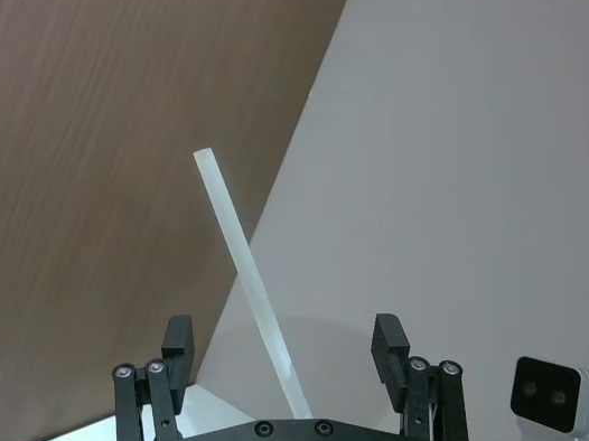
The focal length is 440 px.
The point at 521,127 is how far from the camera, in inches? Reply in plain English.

Looks like 27.2in.

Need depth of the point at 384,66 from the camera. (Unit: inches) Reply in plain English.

30.6in from the camera.

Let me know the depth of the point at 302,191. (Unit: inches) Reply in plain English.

About 31.8in.

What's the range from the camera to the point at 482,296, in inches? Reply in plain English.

Approximately 27.1in.

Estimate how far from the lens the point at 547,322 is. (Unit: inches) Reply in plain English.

Depth: 25.7in.

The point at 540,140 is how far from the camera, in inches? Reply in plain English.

26.7in or so.

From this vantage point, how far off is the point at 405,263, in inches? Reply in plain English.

It's 29.0in away.

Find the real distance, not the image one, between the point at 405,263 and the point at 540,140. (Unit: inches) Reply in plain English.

~10.6in

